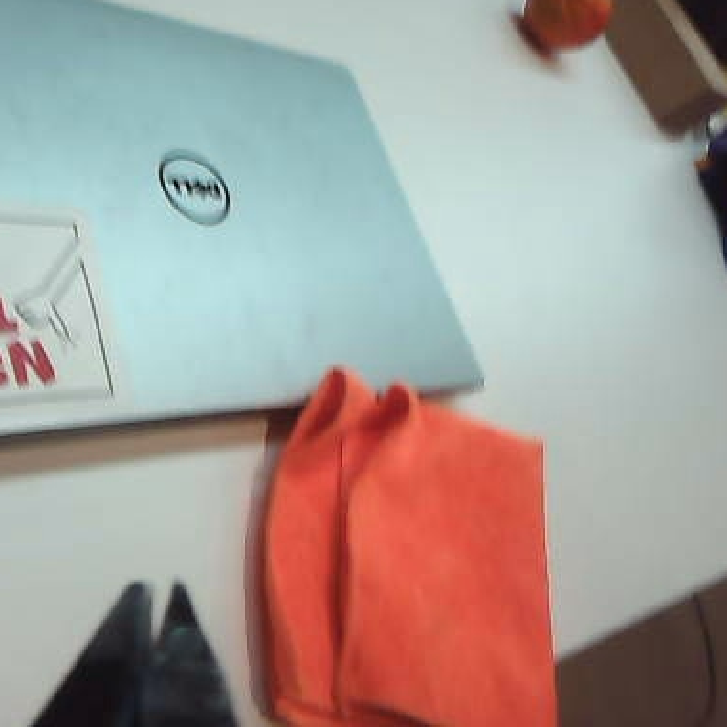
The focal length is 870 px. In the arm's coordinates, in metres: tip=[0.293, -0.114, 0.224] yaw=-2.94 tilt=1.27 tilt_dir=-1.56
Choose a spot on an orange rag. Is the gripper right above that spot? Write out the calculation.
Orange rag: pixel (408, 565)
Where the gripper would land: left of the picture
Offset right in the picture ≈ 0.215 m
Offset up in the picture ≈ 0.118 m
Picture right, in the arm's axes = (cos(yaw), sin(yaw)) = (cos(-2.94), sin(-2.94)) = (-0.980, -0.200)
Picture up, in the arm's axes = (-sin(yaw), cos(yaw)) = (0.200, -0.980)
Move = offset right * picture right + offset up * picture up = 0.215 * (-0.980, -0.200) + 0.118 * (0.200, -0.980) = (-0.187, -0.159) m
Target = tip + move = (0.293, -0.114) + (-0.187, -0.159) = (0.106, -0.273) m
Distance to move = sqrt((-0.187)^2 + (-0.159)^2) = 0.245 m
Lined up (within 0.02 m)? 0.245 >= 0.02, so no
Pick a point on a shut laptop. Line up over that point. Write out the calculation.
Shut laptop: pixel (94, 175)
Where the gripper would land: left of the picture
Offset right in the picture ≈ 0.039 m
Offset up in the picture ≈ 0.245 m
Picture right, in the arm's axes = (cos(yaw), sin(yaw)) = (cos(-2.94), sin(-2.94)) = (-0.980, -0.200)
Picture up, in the arm's axes = (-sin(yaw), cos(yaw)) = (0.200, -0.980)
Move = offset right * picture right + offset up * picture up = 0.039 * (-0.980, -0.200) + 0.245 * (0.200, -0.980) = (0.011, -0.248) m
Target = tip + move = (0.293, -0.114) + (0.011, -0.248) = (0.304, -0.362) m
Distance to move = sqrt(0.011^2 + (-0.248)^2) = 0.248 m
Lined up before the move (within 0.02 m)? 0.248 >= 0.02, so no
